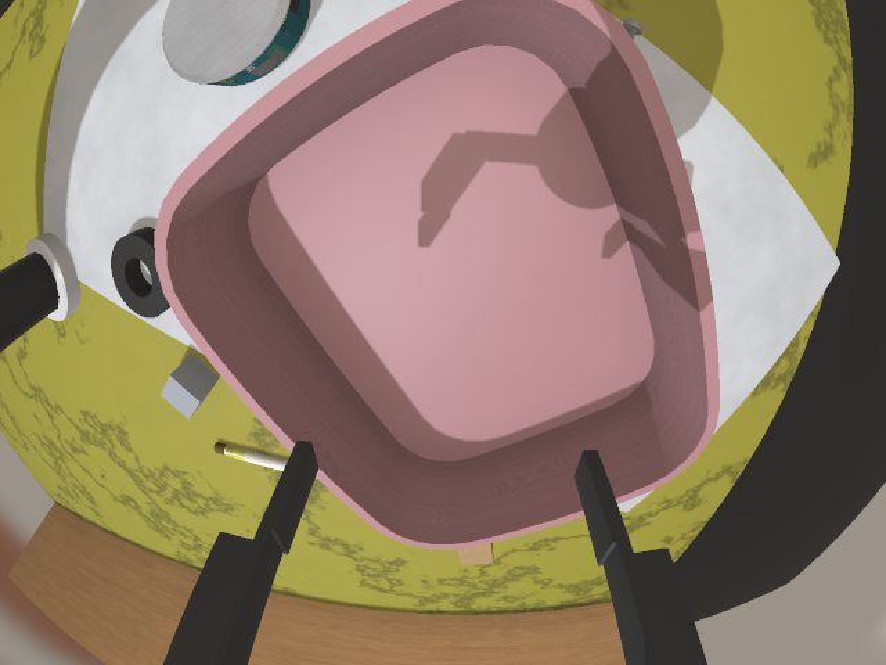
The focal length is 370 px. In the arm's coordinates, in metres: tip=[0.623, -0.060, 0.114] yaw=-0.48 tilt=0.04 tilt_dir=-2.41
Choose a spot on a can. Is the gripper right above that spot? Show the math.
Can: pixel (231, 38)
Where the gripper would land: (454, 312)
Error right in the picture ≈ -0.113 m
Error up in the picture ≈ 0.168 m
Picture right, in the arm's axes = (cos(yaw), sin(yaw)) = (cos(-0.48), sin(-0.48)) = (0.887, -0.462)
Picture up, in the arm's axes = (-sin(yaw), cos(yaw)) = (0.462, 0.887)
Move = error right * picture right + error up * picture up = -0.113 * (0.887, -0.462) + 0.168 * (0.462, 0.887) = (-0.023, 0.201) m
Goal = tip + move = (0.623, -0.060) + (-0.023, 0.201) = (0.600, 0.141) m
Distance to move = sqrt((-0.023)^2 + 0.201^2) = 0.202 m
Lined up (within 0.02 m)? 0.202 >= 0.02, so no
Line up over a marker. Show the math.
Marker: pixel (251, 456)
Where the gripper would land: (454, 312)
Error right in the picture ≈ -0.187 m
Error up in the picture ≈ -0.155 m
Picture right, in the arm's axes = (cos(yaw), sin(yaw)) = (cos(-0.48), sin(-0.48)) = (0.887, -0.462)
Picture up, in the arm's axes = (-sin(yaw), cos(yaw)) = (0.462, 0.887)
Move = error right * picture right + error up * picture up = -0.187 * (0.887, -0.462) + (-0.155) * (0.462, 0.887) = (-0.237, -0.051) m
Goal = tip + move = (0.623, -0.060) + (-0.237, -0.051) = (0.386, -0.111) m
Distance to move = sqrt((-0.237)^2 + (-0.051)^2) = 0.242 m
Already lined up (within 0.02 m)? 0.242 >= 0.02, so no
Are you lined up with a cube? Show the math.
Cube: pixel (188, 385)
Where the gripper would land: (454, 312)
Error right in the picture ≈ -0.206 m
Error up in the picture ≈ -0.057 m
Picture right, in the arm's axes = (cos(yaw), sin(yaw)) = (cos(-0.48), sin(-0.48)) = (0.887, -0.462)
Picture up, in the arm's axes = (-sin(yaw), cos(yaw)) = (0.462, 0.887)
Move = error right * picture right + error up * picture up = -0.206 * (0.887, -0.462) + (-0.057) * (0.462, 0.887) = (-0.209, 0.045) m
Goal = tip + move = (0.623, -0.060) + (-0.209, 0.045) = (0.414, -0.015) m
Distance to move = sqrt((-0.209)^2 + 0.045^2) = 0.214 m
Lined up (within 0.02 m)? 0.214 >= 0.02, so no
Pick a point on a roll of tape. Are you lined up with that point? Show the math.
Roll of tape: pixel (133, 275)
Where the gripper would land: (454, 312)
Error right in the picture ≈ -0.247 m
Error up in the picture ≈ 0.030 m
Picture right, in the arm's axes = (cos(yaw), sin(yaw)) = (cos(-0.48), sin(-0.48)) = (0.887, -0.462)
Picture up, in the arm's axes = (-sin(yaw), cos(yaw)) = (0.462, 0.887)
Move = error right * picture right + error up * picture up = -0.247 * (0.887, -0.462) + 0.030 * (0.462, 0.887) = (-0.205, 0.141) m
Goal = tip + move = (0.623, -0.060) + (-0.205, 0.141) = (0.418, 0.081) m
Distance to move = sqrt((-0.205)^2 + 0.141^2) = 0.249 m
Lined up (within 0.02 m)? 0.249 >= 0.02, so no
